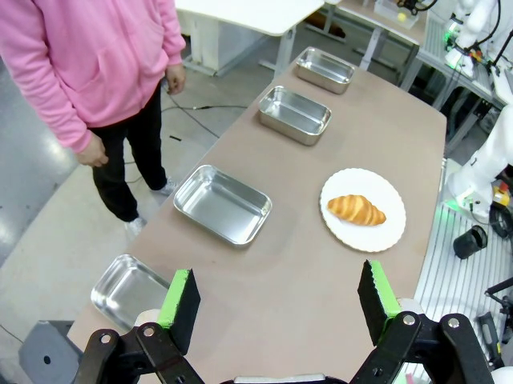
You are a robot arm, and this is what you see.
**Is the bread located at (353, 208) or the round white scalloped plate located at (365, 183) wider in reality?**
The round white scalloped plate.

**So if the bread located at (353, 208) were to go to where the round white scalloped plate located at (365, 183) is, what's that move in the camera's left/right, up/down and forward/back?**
5.9 centimeters right, 5.9 centimeters up and 7.4 centimeters forward.

